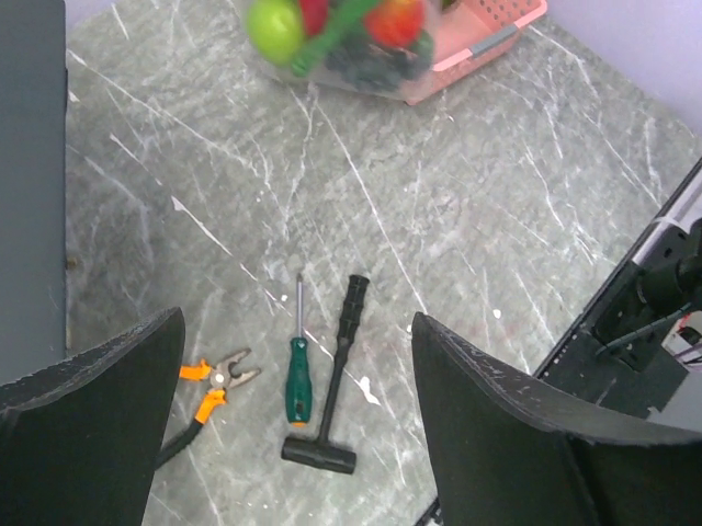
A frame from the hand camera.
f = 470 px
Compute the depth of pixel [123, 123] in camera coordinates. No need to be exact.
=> That's 55 centimeters.
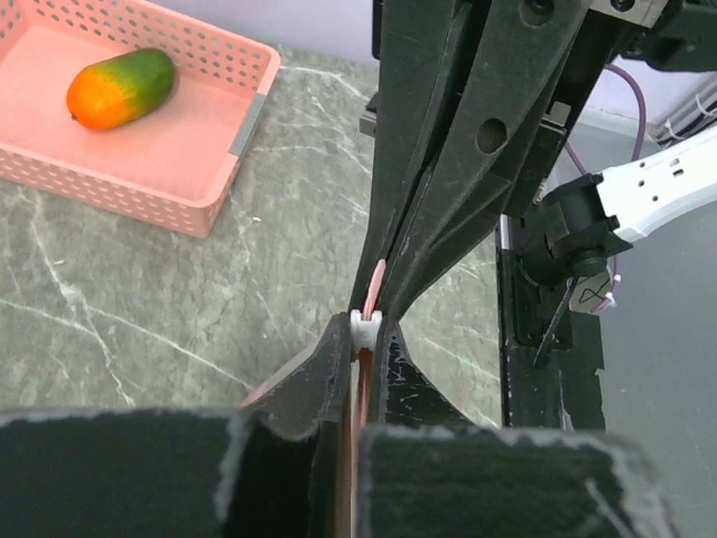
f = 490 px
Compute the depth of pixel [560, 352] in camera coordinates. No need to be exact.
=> That's 53 centimeters.
